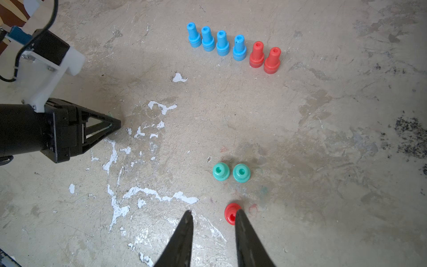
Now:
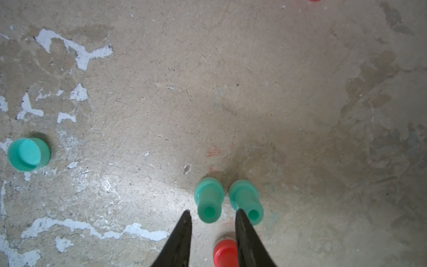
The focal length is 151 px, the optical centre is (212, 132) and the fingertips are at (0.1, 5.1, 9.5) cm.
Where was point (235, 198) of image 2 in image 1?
[236, 176]
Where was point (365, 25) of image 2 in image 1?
[303, 80]
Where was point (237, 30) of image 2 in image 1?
[233, 91]
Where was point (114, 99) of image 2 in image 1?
[176, 126]
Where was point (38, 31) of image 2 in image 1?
[149, 102]
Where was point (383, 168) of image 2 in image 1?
[339, 157]
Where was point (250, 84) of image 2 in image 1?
[241, 113]
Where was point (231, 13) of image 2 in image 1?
[230, 84]
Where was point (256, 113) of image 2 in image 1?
[246, 127]
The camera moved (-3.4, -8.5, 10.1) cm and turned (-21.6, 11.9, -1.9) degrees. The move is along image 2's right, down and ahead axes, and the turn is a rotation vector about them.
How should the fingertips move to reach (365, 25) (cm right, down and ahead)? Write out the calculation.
In image 1: (303, 80)
Lens distortion: small
Without the rotation = (303, 80) rotated by (21.6, -11.9, 1.9) degrees = (282, 17)
Shift in x = 282 - 365 = -83 px
Pixels from centre = 282 - 212 = 70 px
Depth = (focal length * move right - pixels from centre * move ahead) / shift = (151 * (-3.4) - 70 * 10.1) / (-83) = (-513.4 - 707) / (-83) = -1220.4 / (-83) = 14.7 cm
Right of the camera ≈ 15.0 cm
Down from the camera ≈ -9.8 cm
Offset = (right, down, depth) - fingertips = (15.0, -9.8, 14.7) - (0.1, 5.1, 9.5) = (14.9, -14.9, 5.2) cm
Would closing now pinch that exact spot? no
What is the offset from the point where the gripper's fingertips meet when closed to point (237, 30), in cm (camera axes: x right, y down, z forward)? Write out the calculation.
In image 1: (233, 91)
Lens distortion: small
Without the rotation = (233, 91) rotated by (21.6, -11.9, 1.9) degrees = (205, 20)
Shift in x = 205 - 237 = -32 px
Pixels from centre = 205 - 212 = -7 px
Depth = (focal length * move right - pixels from centre * move ahead) / shift = (151 * (-3.4) - (-7) * 10.1) / (-32) = (-513.4 - (-70.7)) / (-32) = -442.7 / (-32) = 13.8 cm
Right of the camera ≈ 2.3 cm
Down from the camera ≈ -8.8 cm
Offset = (right, down, depth) - fingertips = (2.3, -8.8, 13.8) - (0.1, 5.1, 9.5) = (2.2, -13.9, 4.3) cm
Would closing now pinch that exact spot? no
